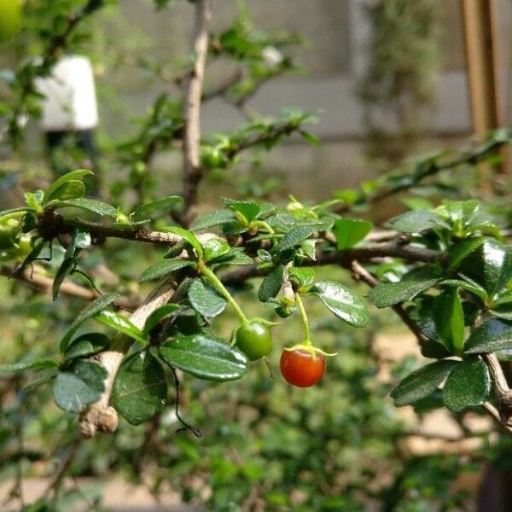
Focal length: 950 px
- the berry stem at [222, 290] span: 1.1 cm.
- the green leaf at [206, 357] est. width: 0.6 cm.
- the berry stem at [222, 290] width: 0.1 cm.
- larger camera distance the brown stem at [430, 171] or the green leaf at [206, 357]: The brown stem.
